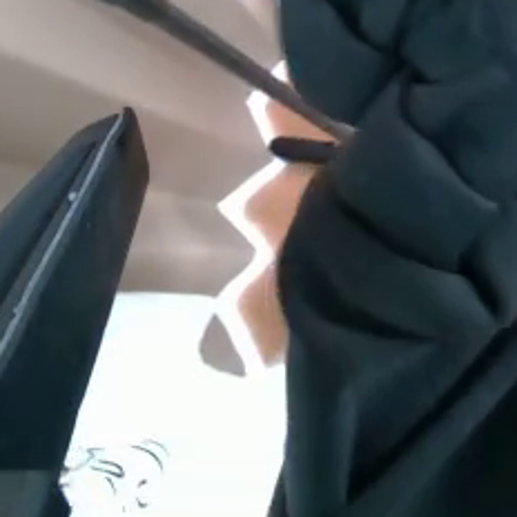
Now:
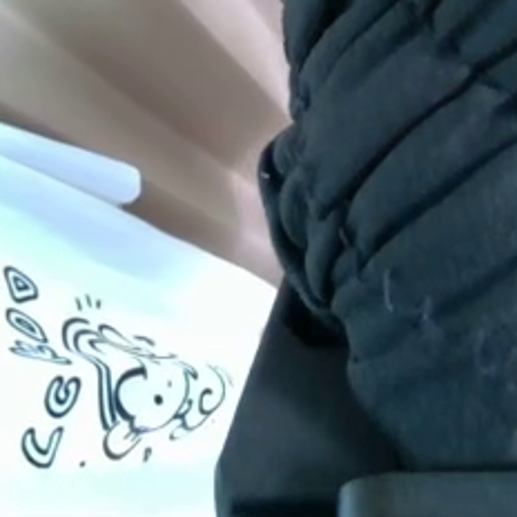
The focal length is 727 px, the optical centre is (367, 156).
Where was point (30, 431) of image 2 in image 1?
out of view
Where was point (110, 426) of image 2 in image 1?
out of view
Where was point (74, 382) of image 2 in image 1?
out of view
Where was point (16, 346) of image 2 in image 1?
out of view
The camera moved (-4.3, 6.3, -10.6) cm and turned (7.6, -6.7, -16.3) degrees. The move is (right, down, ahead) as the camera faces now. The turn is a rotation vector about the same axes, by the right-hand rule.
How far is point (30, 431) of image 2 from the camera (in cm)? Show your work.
Same point in image 1: out of view, so can't triangulate
Depth ~ 46.1 cm
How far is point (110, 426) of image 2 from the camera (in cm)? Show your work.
Same point in image 1: out of view, so can't triangulate
Depth ~ 54.1 cm
